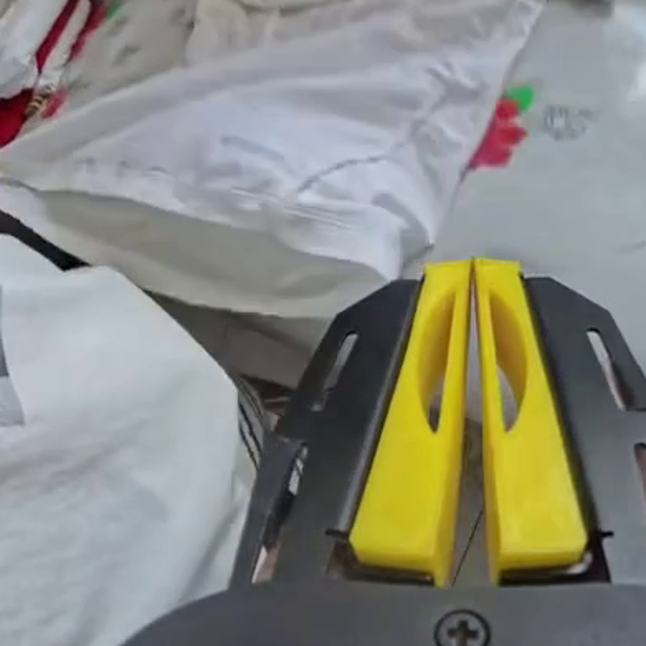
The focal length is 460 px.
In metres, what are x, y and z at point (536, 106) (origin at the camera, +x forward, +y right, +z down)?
(0.323, 0.169, -0.178)

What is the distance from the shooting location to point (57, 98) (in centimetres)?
75.4

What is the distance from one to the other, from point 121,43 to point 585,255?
31.94 inches

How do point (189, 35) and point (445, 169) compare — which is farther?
point (189, 35)

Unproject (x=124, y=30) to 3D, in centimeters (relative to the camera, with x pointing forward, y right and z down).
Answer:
(71.0, -38.7, -49.9)

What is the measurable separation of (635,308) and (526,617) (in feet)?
0.926

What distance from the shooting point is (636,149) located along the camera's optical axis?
0.906 feet

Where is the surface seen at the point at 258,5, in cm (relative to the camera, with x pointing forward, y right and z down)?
(51.1, -10.3, -39.5)

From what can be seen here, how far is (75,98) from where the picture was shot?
714mm

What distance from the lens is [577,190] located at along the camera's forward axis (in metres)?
0.292

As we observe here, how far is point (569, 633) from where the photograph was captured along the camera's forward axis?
0.136 feet

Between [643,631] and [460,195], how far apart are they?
0.333 metres

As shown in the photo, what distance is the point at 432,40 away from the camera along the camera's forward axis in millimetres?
368

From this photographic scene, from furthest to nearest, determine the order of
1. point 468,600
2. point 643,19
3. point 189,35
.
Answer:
point 189,35 > point 643,19 > point 468,600

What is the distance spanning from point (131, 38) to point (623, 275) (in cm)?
81.9

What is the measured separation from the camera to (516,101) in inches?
13.07

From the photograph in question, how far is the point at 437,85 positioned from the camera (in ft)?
1.152

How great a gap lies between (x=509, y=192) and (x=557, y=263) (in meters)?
0.068

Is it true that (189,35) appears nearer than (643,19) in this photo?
No

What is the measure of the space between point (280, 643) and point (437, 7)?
49.0 centimetres

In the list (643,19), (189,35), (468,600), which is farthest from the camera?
(189,35)

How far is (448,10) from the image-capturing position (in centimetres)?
36.9
